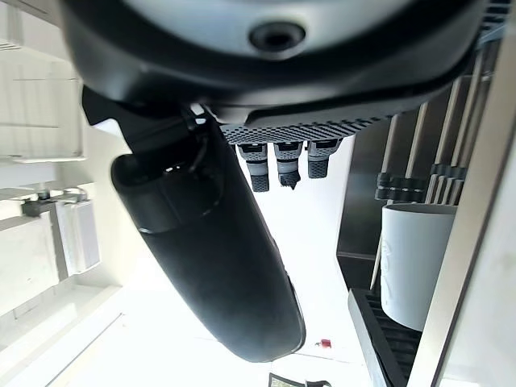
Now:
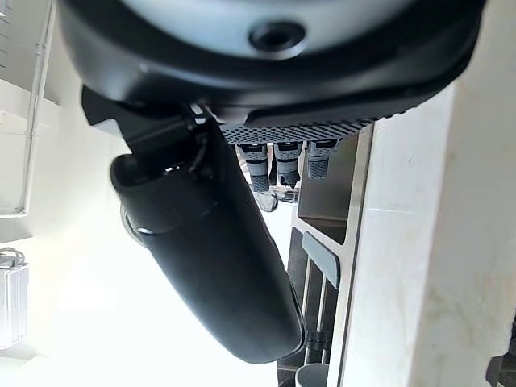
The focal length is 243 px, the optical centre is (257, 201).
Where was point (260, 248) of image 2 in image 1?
on the gripper
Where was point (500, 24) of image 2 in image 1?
out of view
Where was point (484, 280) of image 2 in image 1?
out of view
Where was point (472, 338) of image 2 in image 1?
out of view
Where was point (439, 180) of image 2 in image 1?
out of view
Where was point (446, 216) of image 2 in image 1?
out of view
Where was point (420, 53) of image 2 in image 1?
on the gripper
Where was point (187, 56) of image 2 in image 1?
on the gripper
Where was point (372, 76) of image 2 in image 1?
on the gripper
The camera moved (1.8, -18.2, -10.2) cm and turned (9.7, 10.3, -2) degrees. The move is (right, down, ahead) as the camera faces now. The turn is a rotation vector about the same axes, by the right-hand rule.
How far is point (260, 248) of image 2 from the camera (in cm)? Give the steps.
In image 1: it moves with the camera, so can't triangulate
Depth by eye ≈ 7.0 cm
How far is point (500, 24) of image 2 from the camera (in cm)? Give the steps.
In image 1: out of view, so can't triangulate
Depth by eye ≈ 14.4 cm
